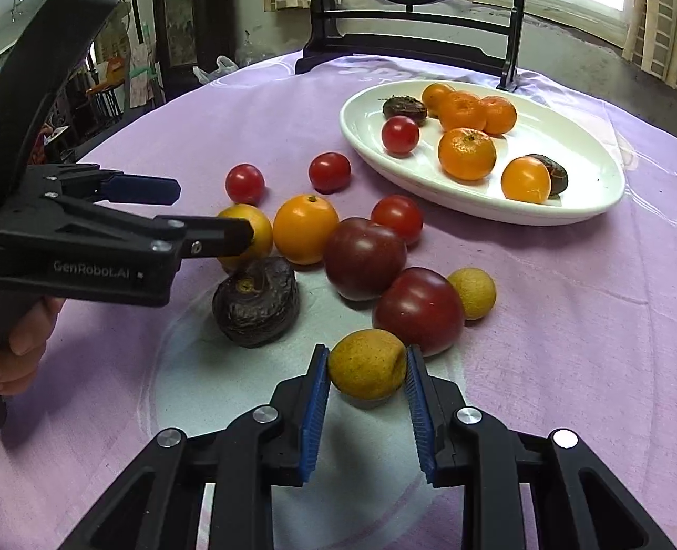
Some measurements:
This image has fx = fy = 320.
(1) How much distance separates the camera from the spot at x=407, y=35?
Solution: 91.0 centimeters
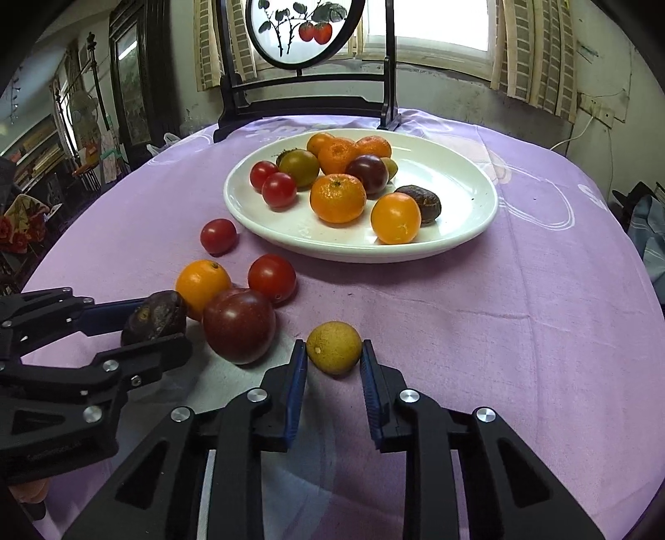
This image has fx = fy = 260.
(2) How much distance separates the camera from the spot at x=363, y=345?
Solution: 11.4 centimeters
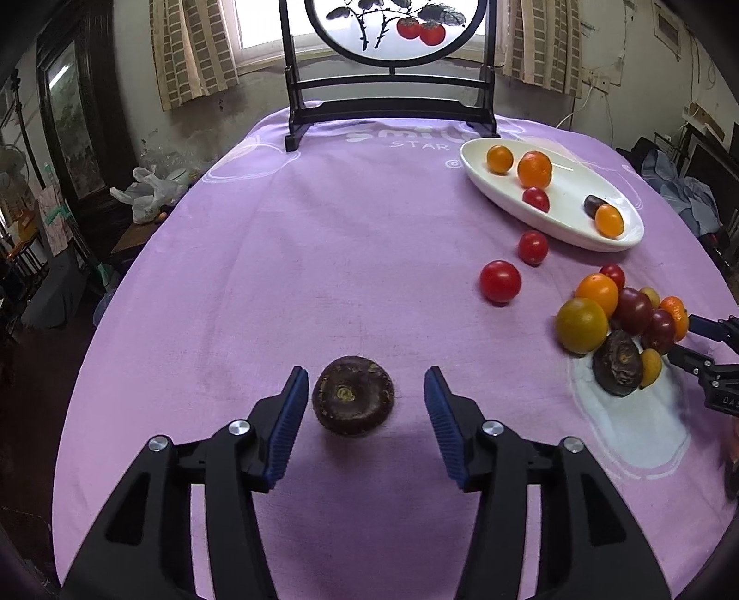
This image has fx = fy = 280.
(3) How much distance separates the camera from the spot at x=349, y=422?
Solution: 13.0 centimeters
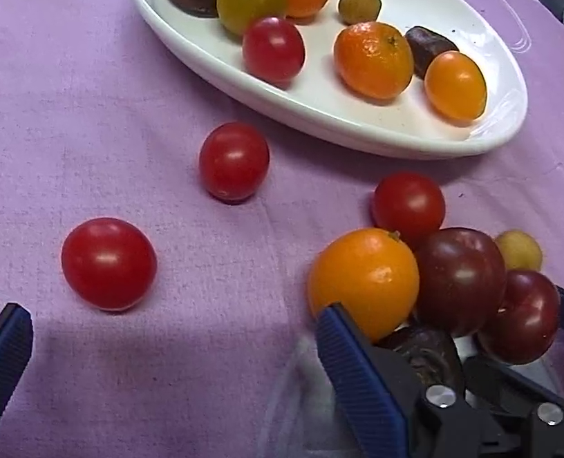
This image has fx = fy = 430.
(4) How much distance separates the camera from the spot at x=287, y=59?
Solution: 18.4 centimeters
